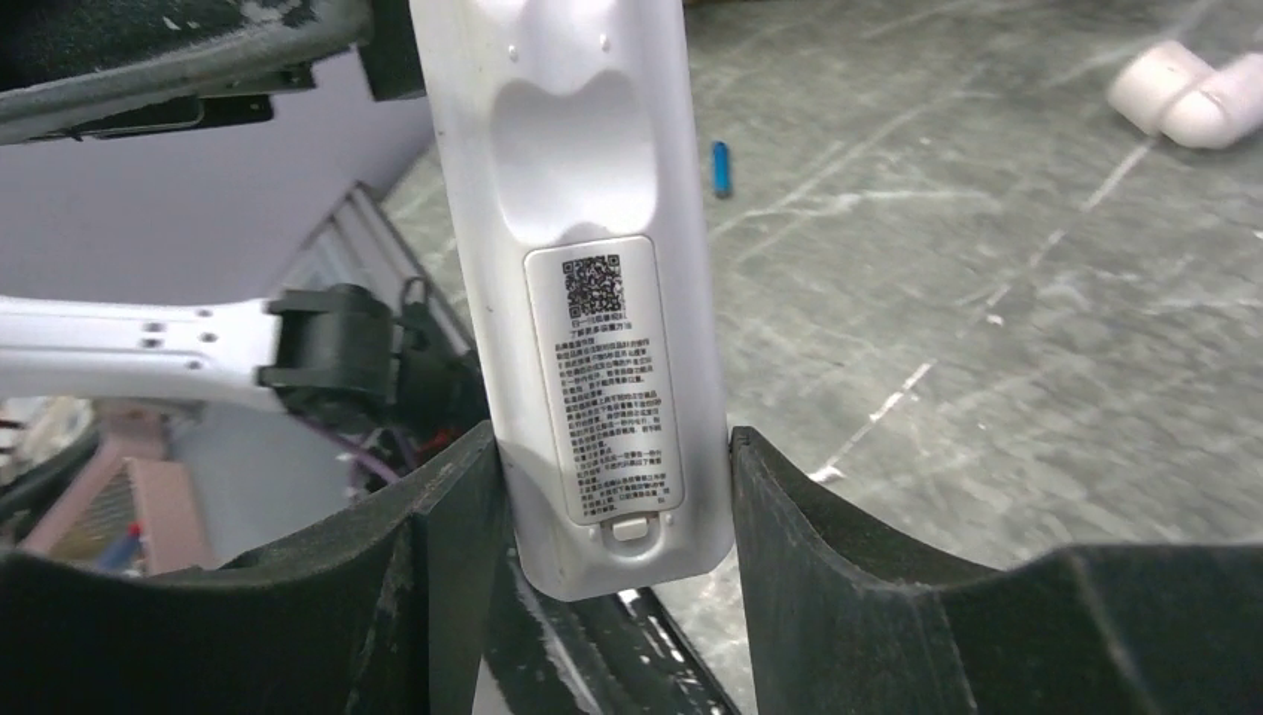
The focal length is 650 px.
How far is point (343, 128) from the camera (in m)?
0.637
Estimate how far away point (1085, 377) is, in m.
0.329
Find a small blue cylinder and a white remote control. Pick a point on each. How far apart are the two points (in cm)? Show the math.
Small blue cylinder: at (717, 148), depth ~ 47.4 cm
White remote control: at (554, 73), depth ~ 11.1 cm
Difference across the image ~ 12.4 cm
Depth difference = 47.4 - 11.1 = 36.3 cm
Straight-line distance = sqrt(difference across the image**2 + depth difference**2) = sqrt(12.4**2 + 36.3**2) = 38.4 cm
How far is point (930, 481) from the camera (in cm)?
34.8
